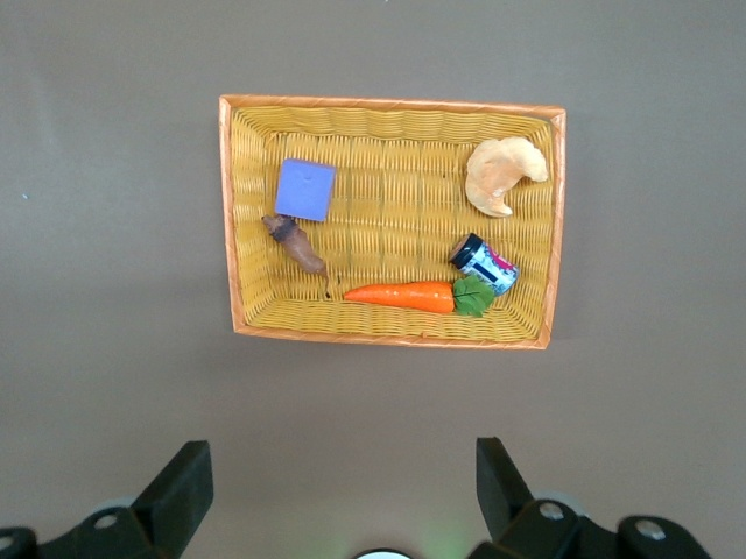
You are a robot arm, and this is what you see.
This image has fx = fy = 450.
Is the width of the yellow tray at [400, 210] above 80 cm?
No.

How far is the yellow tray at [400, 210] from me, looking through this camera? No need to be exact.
23 in.

